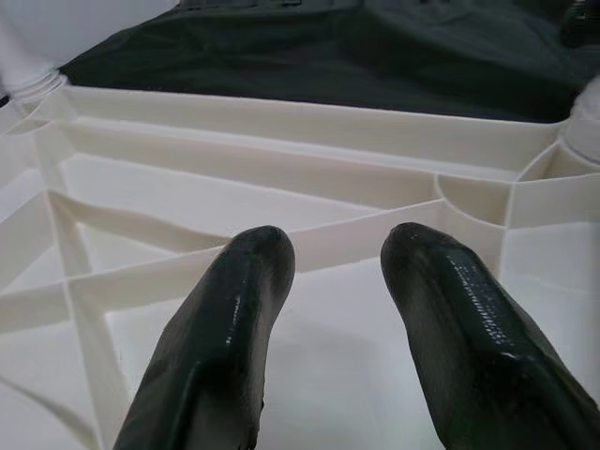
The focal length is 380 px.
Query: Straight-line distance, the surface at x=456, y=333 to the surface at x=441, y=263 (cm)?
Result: 1.2
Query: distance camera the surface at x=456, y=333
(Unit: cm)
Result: 6.4
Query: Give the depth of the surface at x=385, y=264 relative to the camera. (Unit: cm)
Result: 9.2
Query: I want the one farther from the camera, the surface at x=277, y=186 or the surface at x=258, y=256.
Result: surface at x=277, y=186
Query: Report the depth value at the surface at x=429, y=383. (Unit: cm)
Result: 7.2
